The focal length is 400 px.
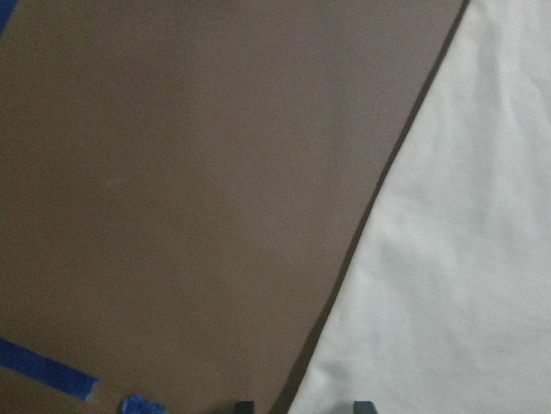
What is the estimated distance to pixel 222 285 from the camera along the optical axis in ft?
0.514

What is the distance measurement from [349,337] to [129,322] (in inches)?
3.40

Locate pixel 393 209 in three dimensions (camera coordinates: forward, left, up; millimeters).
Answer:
(159, -47, 0)

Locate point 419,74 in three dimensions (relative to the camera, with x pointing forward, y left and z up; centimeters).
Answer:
(16.0, -5.7, 5.4)

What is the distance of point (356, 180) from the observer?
159 mm

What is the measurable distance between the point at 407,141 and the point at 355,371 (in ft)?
0.306

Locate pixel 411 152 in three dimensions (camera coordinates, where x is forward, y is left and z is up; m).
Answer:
(0.160, -0.054, 0.023)

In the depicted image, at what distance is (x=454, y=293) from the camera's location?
16.0 cm

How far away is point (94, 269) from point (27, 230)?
0.097 feet

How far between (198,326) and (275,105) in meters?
0.091

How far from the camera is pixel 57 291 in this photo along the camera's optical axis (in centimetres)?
15.4

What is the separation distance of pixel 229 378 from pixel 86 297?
6.4 centimetres

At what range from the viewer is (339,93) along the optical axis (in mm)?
159

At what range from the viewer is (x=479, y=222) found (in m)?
0.161

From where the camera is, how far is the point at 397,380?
0.159 metres

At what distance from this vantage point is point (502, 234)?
6.34 inches

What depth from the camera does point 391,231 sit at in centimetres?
15.9

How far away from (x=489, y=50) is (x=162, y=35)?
0.130 meters
